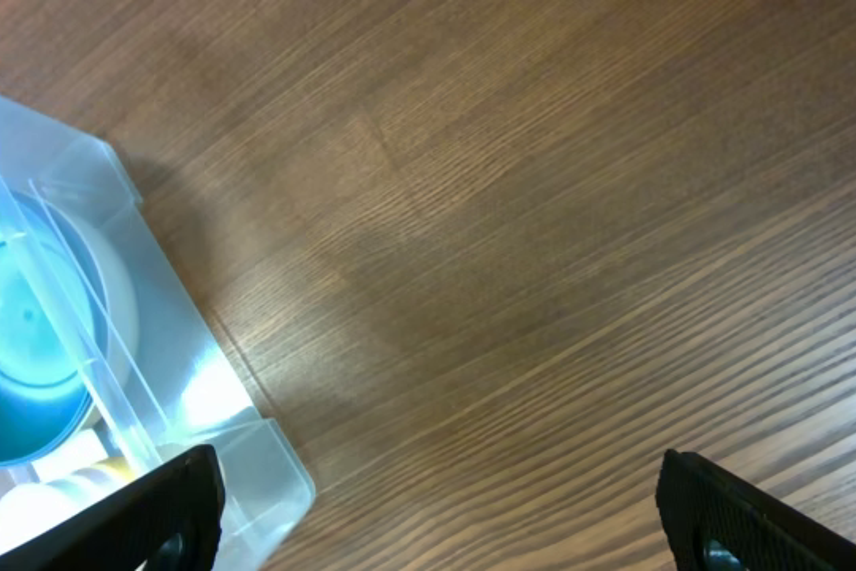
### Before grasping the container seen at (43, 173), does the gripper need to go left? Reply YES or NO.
YES

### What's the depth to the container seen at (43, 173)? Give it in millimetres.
320 millimeters

